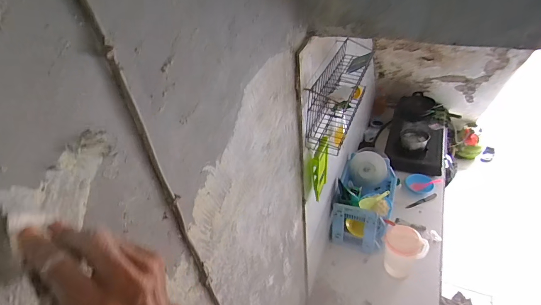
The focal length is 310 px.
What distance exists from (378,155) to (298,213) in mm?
906

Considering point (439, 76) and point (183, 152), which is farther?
point (439, 76)

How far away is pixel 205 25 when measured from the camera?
0.43 meters

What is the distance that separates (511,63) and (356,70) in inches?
57.51

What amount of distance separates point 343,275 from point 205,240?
4.311 feet

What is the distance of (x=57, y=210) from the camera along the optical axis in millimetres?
290

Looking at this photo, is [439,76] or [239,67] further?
[439,76]

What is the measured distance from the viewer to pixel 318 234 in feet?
5.49

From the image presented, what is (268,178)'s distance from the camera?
76.9 centimetres

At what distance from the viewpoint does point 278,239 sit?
0.94 metres

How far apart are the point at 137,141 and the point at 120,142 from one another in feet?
0.07

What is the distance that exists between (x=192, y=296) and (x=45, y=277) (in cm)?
35.6

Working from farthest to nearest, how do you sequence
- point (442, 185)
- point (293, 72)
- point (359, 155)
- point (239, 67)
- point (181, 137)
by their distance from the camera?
1. point (442, 185)
2. point (359, 155)
3. point (293, 72)
4. point (239, 67)
5. point (181, 137)

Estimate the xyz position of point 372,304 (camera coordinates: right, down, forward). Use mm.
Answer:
(516, 766, 1585)

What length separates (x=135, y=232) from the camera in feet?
1.27

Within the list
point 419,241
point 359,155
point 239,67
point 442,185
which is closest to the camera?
point 239,67

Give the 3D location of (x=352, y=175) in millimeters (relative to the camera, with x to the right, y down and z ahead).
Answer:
(494, 138, 1882)

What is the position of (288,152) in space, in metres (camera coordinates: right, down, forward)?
(0.049, -0.001, 0.875)

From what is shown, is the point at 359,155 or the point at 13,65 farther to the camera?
the point at 359,155

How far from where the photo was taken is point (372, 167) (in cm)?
182.7

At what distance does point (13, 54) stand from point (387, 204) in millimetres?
1665

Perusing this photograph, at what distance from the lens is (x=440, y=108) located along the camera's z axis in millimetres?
2455

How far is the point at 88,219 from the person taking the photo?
0.33m
